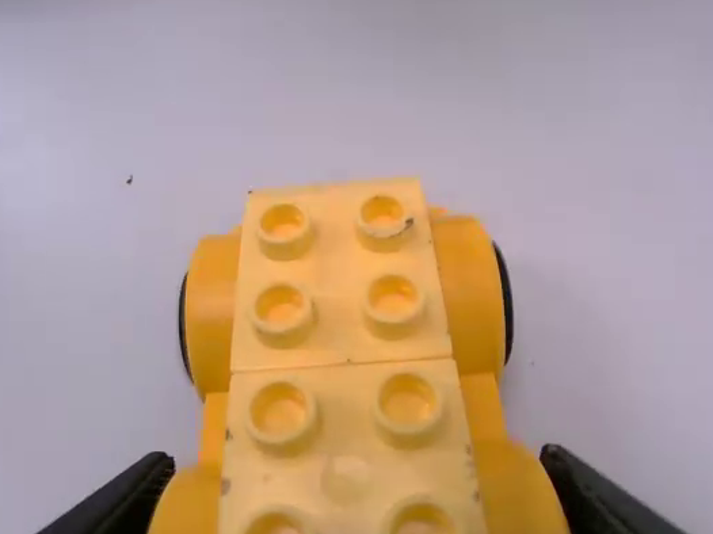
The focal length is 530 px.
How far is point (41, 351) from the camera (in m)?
0.13
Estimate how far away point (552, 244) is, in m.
0.13
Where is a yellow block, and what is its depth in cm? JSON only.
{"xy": [351, 500], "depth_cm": 6.4}
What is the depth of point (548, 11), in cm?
19.5
